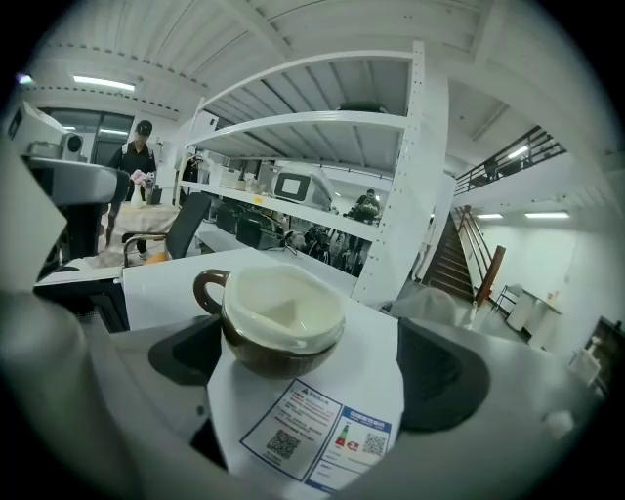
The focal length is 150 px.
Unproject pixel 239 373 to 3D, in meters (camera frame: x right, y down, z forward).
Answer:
(-0.058, 0.108, 0.095)

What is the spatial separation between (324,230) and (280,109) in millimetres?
1848

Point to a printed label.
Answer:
(317, 434)

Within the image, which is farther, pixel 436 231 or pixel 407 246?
pixel 436 231

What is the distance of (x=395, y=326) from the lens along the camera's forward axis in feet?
0.652

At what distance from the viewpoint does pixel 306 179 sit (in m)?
0.743

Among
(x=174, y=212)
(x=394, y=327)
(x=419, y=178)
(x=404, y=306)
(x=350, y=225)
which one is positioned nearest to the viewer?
(x=394, y=327)

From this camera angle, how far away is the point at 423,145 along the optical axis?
645 millimetres

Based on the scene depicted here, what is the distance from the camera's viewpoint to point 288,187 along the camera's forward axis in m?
0.808

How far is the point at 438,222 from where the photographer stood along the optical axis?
7.117 feet

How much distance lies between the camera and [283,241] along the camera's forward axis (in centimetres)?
122.8

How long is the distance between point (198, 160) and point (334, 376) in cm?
544.9

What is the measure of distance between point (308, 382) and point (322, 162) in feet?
4.248

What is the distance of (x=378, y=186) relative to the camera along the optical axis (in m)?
4.251

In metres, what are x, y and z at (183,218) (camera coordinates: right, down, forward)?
(-0.774, -0.174, 0.742)

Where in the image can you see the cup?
(277, 317)

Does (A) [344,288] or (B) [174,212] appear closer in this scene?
(A) [344,288]

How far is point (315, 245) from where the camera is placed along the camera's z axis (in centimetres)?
145.5

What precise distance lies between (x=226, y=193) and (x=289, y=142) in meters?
0.550
